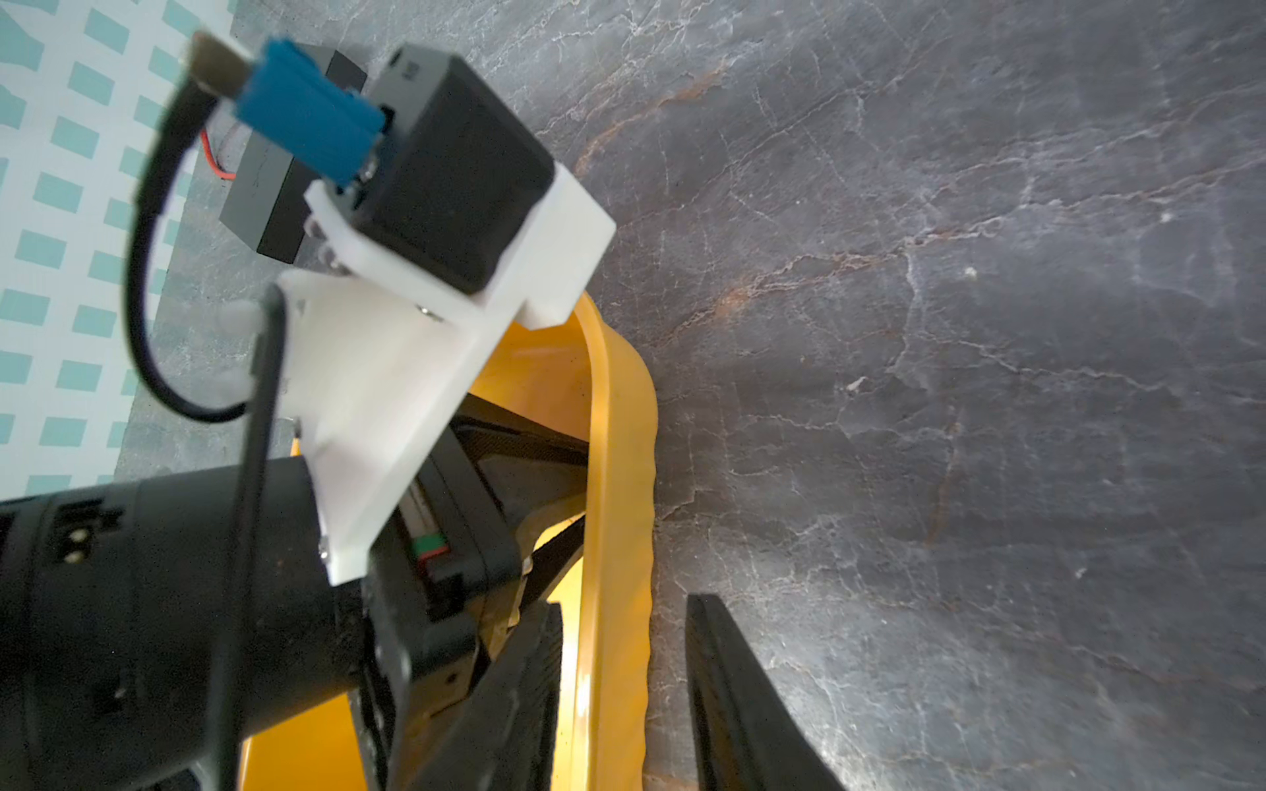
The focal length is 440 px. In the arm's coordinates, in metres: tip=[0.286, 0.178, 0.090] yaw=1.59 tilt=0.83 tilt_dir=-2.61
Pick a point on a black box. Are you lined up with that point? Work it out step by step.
Black box: pixel (266, 209)
Where the gripper would land if lowered vertically: (731, 578)
Error right in the picture ≈ -0.355 m
Error up in the picture ≈ 0.236 m
Picture right, in the arm's axes = (cos(yaw), sin(yaw)) = (cos(1.59), sin(1.59)) = (-0.019, 1.000)
Picture up, in the arm's axes = (-sin(yaw), cos(yaw)) = (-1.000, -0.019)
Move = error right * picture right + error up * picture up = -0.355 * (-0.019, 1.000) + 0.236 * (-1.000, -0.019) = (-0.229, -0.359) m
Goal = tip + move = (0.286, 0.178) + (-0.229, -0.359) = (0.057, -0.181) m
Length of the move = sqrt((-0.229)^2 + (-0.359)^2) = 0.426 m
Lined up (within 0.02 m)? 0.426 >= 0.02, so no
